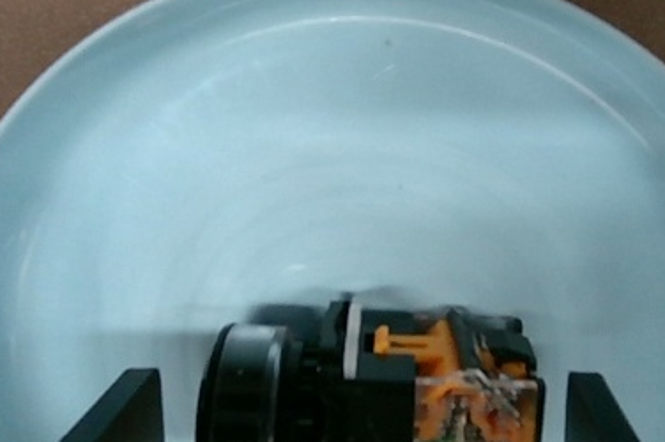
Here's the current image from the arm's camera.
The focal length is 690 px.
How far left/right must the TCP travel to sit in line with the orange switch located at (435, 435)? Maybe 1.6 cm right.
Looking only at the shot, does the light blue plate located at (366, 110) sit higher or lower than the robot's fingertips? The light blue plate located at (366, 110) is higher in the shot.
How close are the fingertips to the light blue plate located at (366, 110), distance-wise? roughly 7.3 cm
